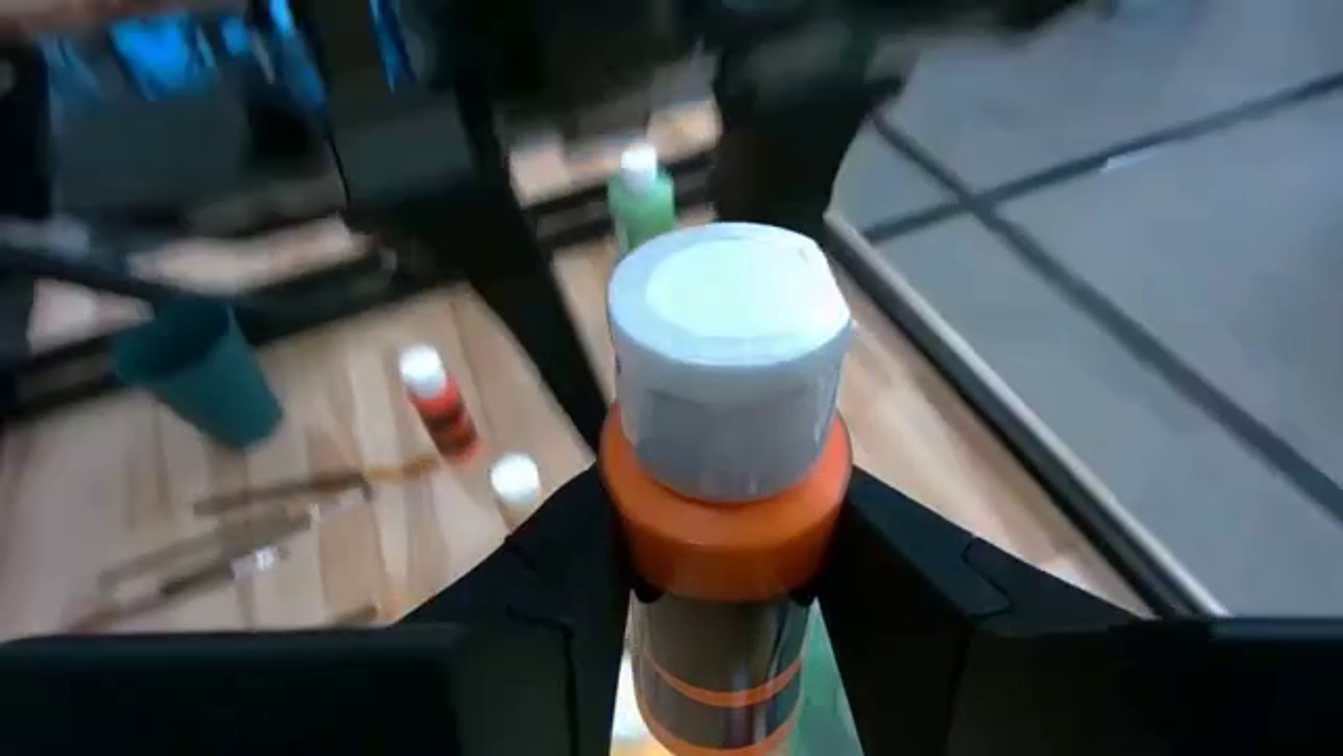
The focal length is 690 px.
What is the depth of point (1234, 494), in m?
1.416
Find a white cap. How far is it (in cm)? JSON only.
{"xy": [725, 301], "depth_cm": 7.2}
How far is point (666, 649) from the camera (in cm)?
9.5
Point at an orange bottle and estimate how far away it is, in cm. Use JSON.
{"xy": [431, 387], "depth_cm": 47.1}
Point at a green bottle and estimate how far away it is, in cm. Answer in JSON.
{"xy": [641, 192], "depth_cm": 50.7}
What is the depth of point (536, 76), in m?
0.122
